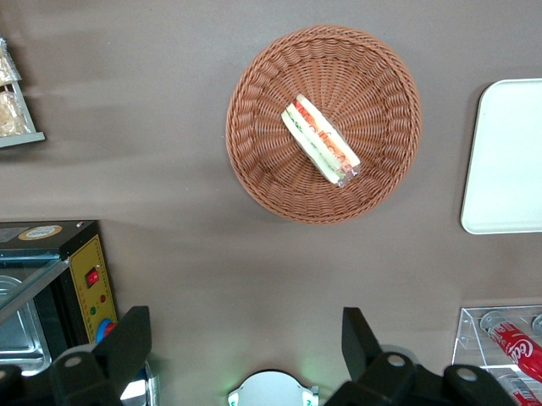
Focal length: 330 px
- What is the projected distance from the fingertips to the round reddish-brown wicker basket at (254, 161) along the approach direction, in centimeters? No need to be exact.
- 39 centimetres
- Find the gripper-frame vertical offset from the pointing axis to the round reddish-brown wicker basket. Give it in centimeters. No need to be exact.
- Up by 6 centimetres
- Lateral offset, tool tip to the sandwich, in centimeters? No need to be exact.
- Right by 8 centimetres
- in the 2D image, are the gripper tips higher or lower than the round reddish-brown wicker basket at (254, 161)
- Lower
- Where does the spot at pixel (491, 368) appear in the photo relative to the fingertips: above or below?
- Below
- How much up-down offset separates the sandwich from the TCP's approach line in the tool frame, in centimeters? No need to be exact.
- Up by 10 centimetres
